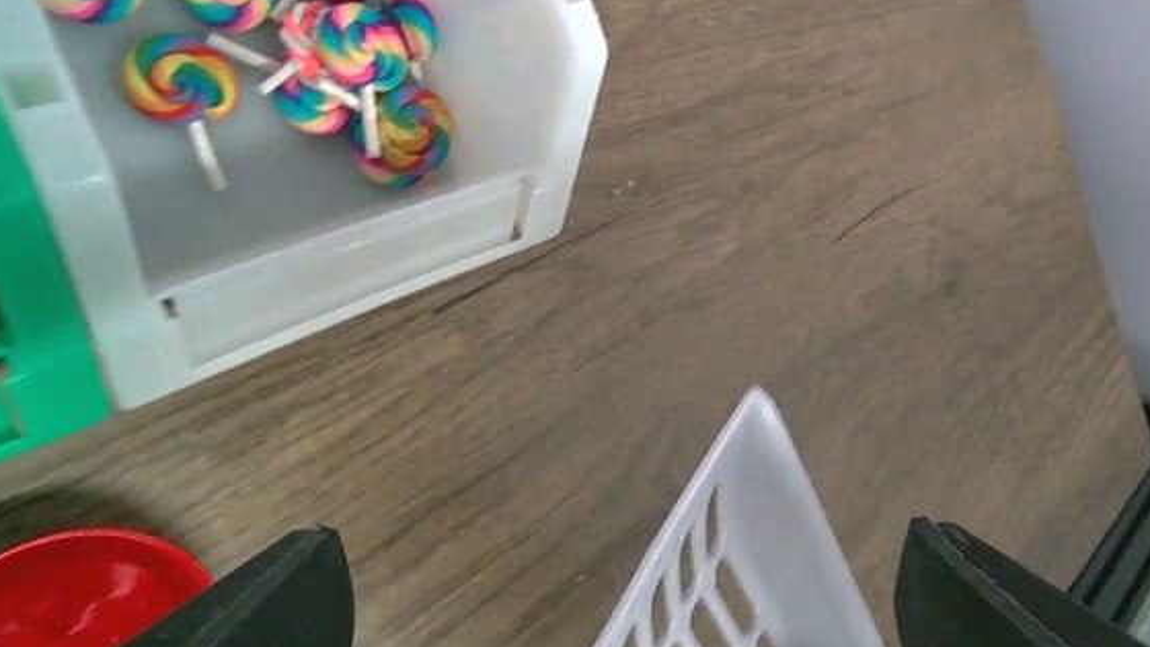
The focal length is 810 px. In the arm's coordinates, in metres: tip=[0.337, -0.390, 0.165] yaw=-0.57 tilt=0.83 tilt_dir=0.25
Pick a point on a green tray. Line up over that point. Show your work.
Green tray: at (29, 387)
Where the gripper would land: (288, 475)
Offset right in the image ≈ -0.059 m
Offset up in the image ≈ 0.024 m
Image right, in the arm's axes = (cos(yaw), sin(yaw)) = (cos(-0.57), sin(-0.57)) = (0.842, -0.540)
Image up, in the arm's axes = (-sin(yaw), cos(yaw)) = (0.540, 0.842)
Move = offset right × image right + offset up × image up = -0.059 × (0.842, -0.540) + 0.024 × (0.540, 0.842) = (-0.037, 0.052) m
New position = tip + move = (0.337, -0.390) + (-0.037, 0.052) = (0.300, -0.338) m
Distance to move = √((-0.037)² + 0.052²) = 0.064 m
Lined up before moving (within 0.02 m)? 0.064 ≥ 0.02, so no
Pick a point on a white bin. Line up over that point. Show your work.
White bin: at (194, 278)
Where the gripper would land: (288, 475)
Offset right in the image ≈ -0.032 m
Offset up in the image ≈ 0.046 m
Image right, in the arm's axes = (cos(yaw), sin(yaw)) = (cos(-0.57), sin(-0.57)) = (0.842, -0.540)
Image up, in the arm's axes = (-sin(yaw), cos(yaw)) = (0.540, 0.842)
Move = offset right × image right + offset up × image up = -0.032 × (0.842, -0.540) + 0.046 × (0.540, 0.842) = (-0.002, 0.056) m
New position = tip + move = (0.337, -0.390) + (-0.002, 0.056) = (0.335, -0.334) m
Distance to move = √((-0.002)² + 0.056²) = 0.056 m
Lined up before moving (within 0.02 m)? 0.056 ≥ 0.02, so no
